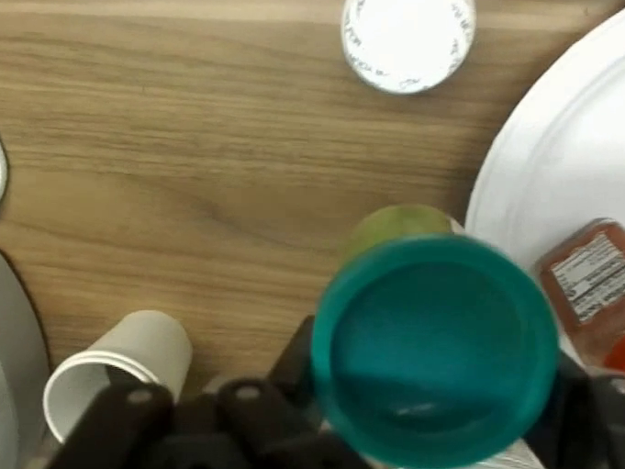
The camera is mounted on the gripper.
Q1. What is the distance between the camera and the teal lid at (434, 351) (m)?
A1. Somewhere near 0.149 meters.

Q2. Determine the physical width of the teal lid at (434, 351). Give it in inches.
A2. My estimate is 2.1 inches.

